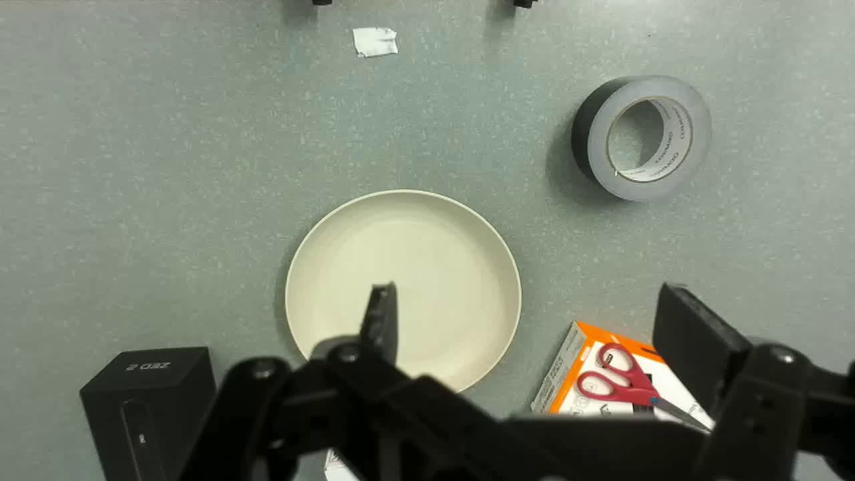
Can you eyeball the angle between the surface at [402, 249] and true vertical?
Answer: 89 degrees
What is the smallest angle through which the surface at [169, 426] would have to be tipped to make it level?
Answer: 4 degrees
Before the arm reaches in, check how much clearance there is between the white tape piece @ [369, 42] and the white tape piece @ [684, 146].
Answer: 19 cm
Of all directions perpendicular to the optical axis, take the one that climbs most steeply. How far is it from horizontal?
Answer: 18 degrees
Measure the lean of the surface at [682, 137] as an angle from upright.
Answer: 5 degrees
